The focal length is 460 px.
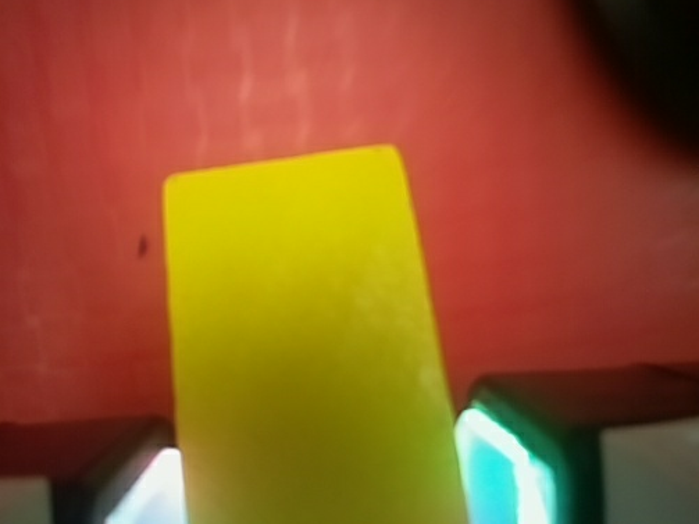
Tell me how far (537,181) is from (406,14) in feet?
0.118

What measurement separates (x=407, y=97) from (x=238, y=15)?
31 mm

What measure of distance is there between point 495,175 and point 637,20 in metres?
0.034

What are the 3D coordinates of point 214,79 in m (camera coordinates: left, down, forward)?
(0.022, -0.030, 0.075)

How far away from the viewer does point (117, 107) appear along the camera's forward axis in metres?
0.073

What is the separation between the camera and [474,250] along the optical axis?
8.1 cm

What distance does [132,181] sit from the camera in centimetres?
7.4

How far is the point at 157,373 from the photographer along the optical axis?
0.077 metres

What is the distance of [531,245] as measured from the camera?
0.268 feet

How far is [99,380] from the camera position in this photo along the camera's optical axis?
0.076 m

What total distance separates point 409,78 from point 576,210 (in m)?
0.037

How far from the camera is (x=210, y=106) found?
0.245ft

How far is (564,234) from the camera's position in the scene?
3.24 inches

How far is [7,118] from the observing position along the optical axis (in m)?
0.071

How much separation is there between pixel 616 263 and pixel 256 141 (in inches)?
2.66

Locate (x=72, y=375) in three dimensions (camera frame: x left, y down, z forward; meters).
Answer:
(0.048, 0.020, 0.075)

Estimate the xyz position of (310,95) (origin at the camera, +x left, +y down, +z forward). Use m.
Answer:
(0.006, -0.028, 0.076)

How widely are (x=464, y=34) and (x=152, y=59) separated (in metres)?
0.052
